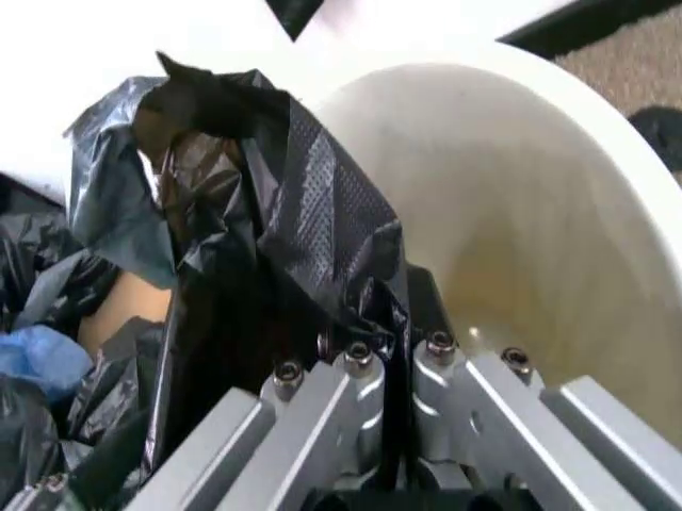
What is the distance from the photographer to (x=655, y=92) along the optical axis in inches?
13.69

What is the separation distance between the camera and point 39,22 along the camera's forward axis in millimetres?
399

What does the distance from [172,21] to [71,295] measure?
1.595 ft

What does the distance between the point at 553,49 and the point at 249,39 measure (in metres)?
0.353

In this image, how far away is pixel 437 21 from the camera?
0.378 m

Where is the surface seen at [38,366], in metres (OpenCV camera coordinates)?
(-0.459, 0.127, 0.529)

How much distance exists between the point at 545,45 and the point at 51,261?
0.817m

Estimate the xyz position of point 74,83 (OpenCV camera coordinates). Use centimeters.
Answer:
(-35.3, -17.5, 46.1)

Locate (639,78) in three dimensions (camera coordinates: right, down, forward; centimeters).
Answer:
(31.5, -13.9, 35.7)

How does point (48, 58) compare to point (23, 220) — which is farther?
point (23, 220)

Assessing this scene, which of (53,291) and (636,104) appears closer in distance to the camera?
(636,104)

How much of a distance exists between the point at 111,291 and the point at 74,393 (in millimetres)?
213

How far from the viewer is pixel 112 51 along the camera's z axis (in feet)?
1.390

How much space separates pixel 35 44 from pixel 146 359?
32.1 cm

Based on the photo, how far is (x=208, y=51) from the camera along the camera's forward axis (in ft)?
1.374

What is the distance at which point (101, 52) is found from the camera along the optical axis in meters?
0.424

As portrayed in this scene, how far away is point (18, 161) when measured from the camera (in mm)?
585

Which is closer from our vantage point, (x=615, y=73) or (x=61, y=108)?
(x=615, y=73)

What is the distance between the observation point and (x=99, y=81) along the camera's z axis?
458mm

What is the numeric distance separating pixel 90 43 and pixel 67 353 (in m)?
0.404

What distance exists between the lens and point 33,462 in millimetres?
440
